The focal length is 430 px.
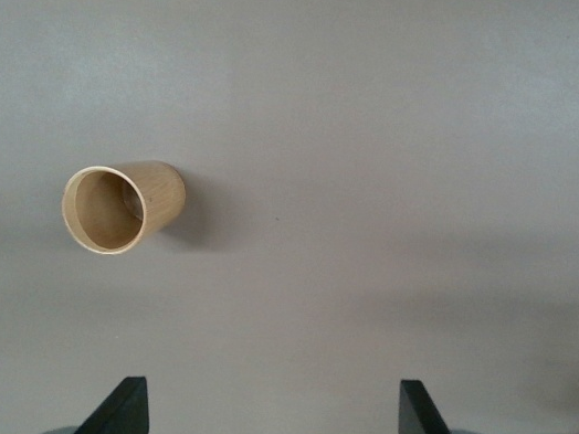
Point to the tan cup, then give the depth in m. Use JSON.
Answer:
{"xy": [120, 205], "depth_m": 0.500}

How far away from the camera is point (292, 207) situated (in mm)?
518

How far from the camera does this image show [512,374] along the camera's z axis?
54.7 cm

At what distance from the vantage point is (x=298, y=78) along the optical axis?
490 millimetres

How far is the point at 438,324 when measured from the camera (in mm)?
538

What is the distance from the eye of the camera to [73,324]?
1.832 feet

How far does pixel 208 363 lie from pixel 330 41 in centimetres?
42.7

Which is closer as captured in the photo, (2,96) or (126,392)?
(126,392)

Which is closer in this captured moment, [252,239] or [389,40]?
[389,40]

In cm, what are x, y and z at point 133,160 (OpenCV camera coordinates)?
(-18.5, -6.6, 51.6)

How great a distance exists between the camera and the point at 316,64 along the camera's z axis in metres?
0.487

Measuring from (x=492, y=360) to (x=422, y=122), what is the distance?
32.4cm

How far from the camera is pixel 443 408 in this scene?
560 mm

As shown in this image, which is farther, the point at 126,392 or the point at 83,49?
the point at 83,49

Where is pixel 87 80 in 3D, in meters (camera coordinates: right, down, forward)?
(-0.230, -0.156, 0.501)

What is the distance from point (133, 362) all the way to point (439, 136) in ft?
1.584

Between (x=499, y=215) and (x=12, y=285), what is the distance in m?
0.616

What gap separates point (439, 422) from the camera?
0.115 metres
